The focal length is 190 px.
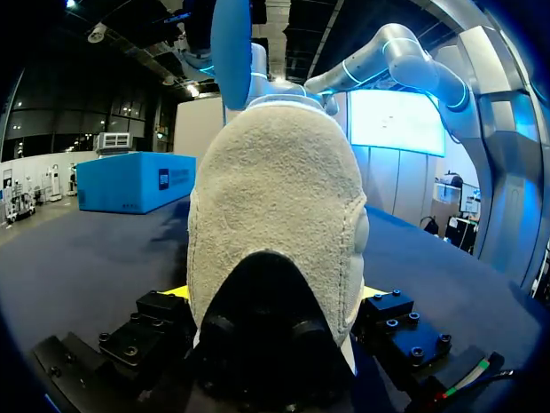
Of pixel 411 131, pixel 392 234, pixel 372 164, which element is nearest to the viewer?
pixel 392 234

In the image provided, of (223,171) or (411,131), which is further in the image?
(411,131)

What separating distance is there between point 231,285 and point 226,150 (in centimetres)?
5.5

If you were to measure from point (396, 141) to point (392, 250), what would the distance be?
1791mm

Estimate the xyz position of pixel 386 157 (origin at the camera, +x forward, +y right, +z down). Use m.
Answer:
(2.040, 1.419, -0.634)

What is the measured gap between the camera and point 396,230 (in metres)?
0.334

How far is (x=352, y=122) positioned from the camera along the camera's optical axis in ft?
5.745

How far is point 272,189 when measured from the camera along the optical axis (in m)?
0.074

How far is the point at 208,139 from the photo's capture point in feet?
7.694

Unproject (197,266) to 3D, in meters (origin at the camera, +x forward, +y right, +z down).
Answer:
(0.076, -0.035, 0.027)

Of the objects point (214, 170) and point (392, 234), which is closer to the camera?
point (214, 170)

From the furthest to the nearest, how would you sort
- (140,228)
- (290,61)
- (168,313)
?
(290,61) > (140,228) > (168,313)

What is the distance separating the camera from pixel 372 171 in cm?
209.8

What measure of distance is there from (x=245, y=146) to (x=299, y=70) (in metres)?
6.451

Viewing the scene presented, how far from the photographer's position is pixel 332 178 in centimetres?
7.6

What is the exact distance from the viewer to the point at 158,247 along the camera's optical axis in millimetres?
212

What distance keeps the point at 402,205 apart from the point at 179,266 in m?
2.691

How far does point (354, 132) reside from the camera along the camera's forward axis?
1.765 metres

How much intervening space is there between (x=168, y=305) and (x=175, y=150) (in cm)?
288.2

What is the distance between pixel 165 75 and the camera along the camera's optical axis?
402.6cm

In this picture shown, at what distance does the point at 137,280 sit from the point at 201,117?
2.684 meters

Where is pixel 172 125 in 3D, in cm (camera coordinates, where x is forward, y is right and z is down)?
(521.9, -343.8, -273.9)

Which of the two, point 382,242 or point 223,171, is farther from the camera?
point 382,242
